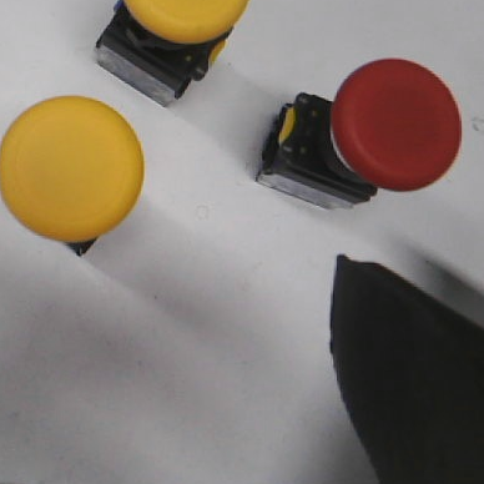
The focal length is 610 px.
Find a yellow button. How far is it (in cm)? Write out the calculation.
Pixel: (70, 162)
Edges: (70, 96), (70, 241)
Size in pixels = 241 − 96 = 145 px
True size ≈ 3.8 cm
Depth = focal length × true size / size in pixels = 610 × 3.8 / 145 = 16.0 cm
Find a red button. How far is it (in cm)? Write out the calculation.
Pixel: (397, 127)
Edges: (396, 59), (396, 190)
Size in pixels = 190 − 59 = 131 px
True size ≈ 3.8 cm
Depth = focal length × true size / size in pixels = 610 × 3.8 / 131 = 17.7 cm
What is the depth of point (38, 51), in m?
0.239
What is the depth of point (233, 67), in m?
0.250
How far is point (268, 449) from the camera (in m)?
0.228
